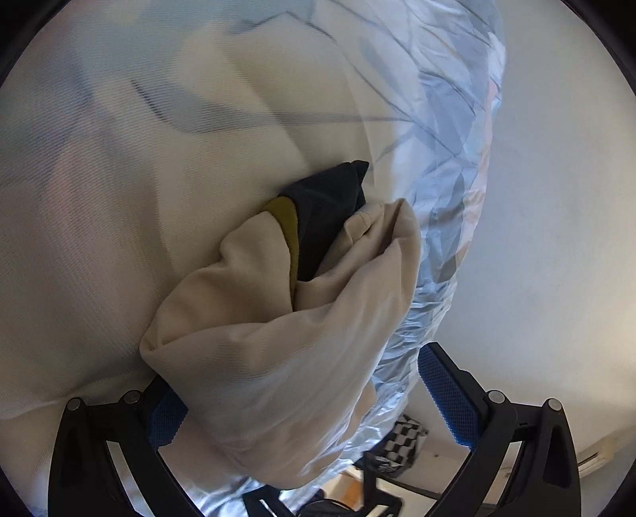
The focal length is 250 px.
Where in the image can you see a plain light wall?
(557, 199)

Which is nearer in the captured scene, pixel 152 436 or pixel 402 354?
pixel 152 436

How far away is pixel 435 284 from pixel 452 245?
0.157ft

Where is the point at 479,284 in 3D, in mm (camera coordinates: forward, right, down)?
(647, 509, 40)

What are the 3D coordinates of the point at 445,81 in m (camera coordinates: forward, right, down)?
(0.112, 0.088, -0.131)

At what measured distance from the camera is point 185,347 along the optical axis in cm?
6.2

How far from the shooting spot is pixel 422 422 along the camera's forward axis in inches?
49.56

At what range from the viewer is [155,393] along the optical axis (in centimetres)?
6.3

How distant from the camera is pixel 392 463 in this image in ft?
3.621

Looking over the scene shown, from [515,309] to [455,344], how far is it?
29.4 cm

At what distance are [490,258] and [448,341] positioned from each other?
15.61 inches

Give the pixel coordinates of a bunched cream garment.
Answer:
[278, 350]

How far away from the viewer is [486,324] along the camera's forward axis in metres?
0.689

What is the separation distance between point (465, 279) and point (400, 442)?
3.853 ft

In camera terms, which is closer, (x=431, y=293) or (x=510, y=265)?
(x=431, y=293)

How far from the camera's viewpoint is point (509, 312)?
0.611 m

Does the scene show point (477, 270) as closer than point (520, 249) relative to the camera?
No

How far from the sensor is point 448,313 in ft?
2.533

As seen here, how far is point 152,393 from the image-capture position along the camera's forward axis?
0.207ft
